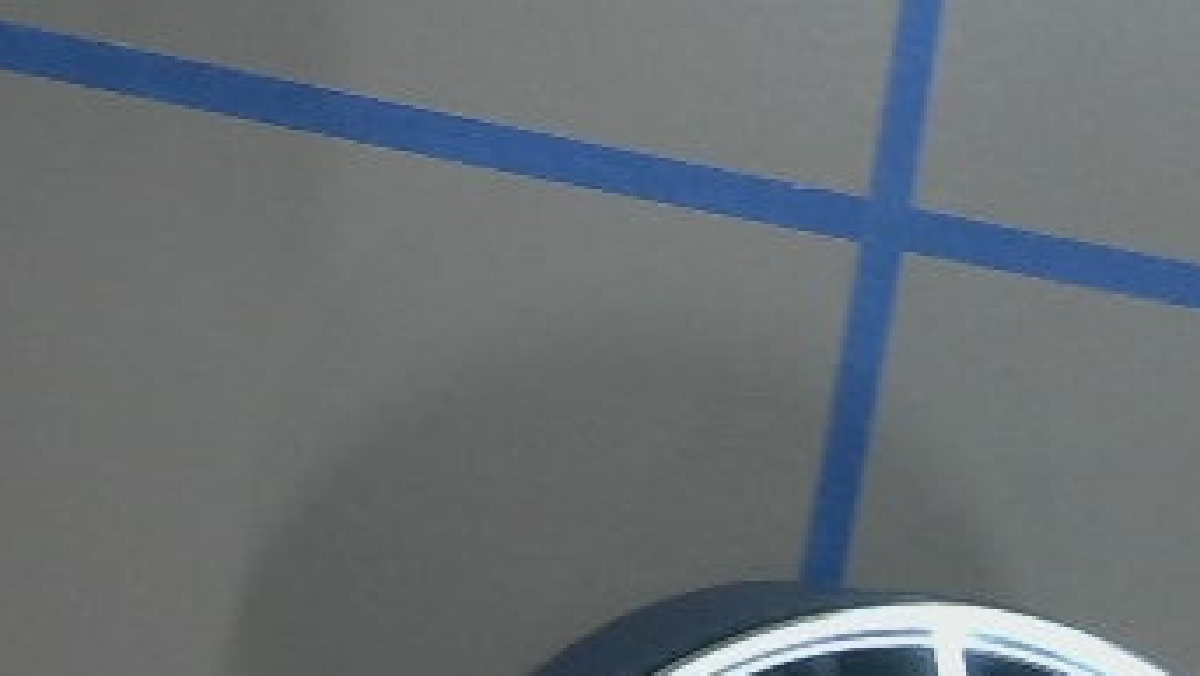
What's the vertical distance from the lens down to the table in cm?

35.3

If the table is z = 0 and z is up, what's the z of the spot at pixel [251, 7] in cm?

0.0

